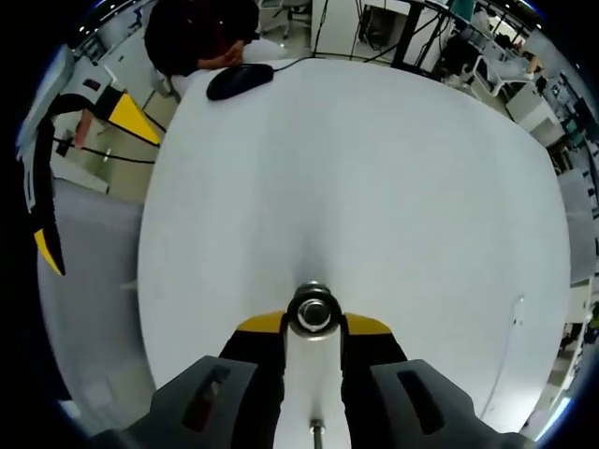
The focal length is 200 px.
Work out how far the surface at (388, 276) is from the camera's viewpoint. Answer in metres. Its depth is about 0.184 m.
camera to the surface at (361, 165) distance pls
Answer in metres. I'd estimate 0.210 m.
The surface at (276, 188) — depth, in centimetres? It's roughly 20.4 cm from the lens.
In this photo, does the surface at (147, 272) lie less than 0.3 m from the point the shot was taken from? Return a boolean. True
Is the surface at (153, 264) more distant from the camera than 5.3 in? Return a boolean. True
